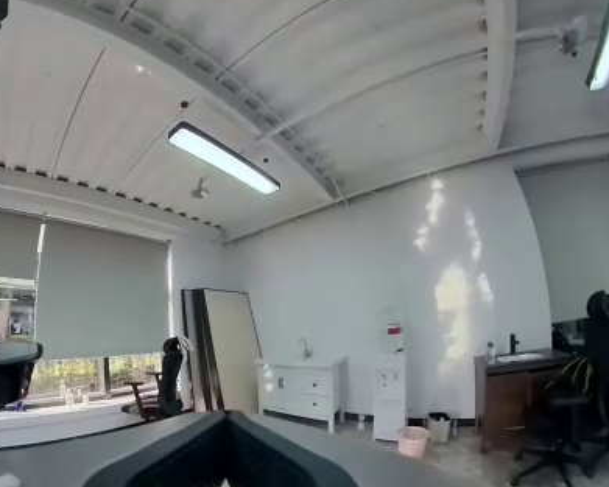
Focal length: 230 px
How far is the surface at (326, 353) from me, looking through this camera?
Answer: 2.88 metres
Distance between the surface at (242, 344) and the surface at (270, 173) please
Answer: 2.32 metres
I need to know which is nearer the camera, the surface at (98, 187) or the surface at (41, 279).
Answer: the surface at (41, 279)
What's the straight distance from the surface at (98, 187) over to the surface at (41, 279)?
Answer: 1.29 metres
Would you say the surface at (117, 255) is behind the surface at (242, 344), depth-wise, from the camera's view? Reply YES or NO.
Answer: NO
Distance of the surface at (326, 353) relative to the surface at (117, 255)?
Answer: 3.06 metres
